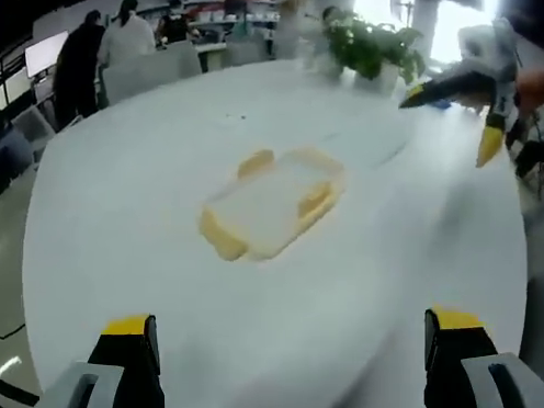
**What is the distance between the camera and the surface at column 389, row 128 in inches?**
18

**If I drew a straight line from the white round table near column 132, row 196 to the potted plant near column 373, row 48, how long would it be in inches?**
31

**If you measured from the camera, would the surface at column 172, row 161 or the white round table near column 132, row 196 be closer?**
white round table near column 132, row 196

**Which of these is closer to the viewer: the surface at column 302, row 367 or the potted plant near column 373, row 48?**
surface at column 302, row 367

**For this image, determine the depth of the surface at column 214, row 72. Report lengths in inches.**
36

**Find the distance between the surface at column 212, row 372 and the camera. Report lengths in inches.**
6

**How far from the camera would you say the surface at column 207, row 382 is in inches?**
5

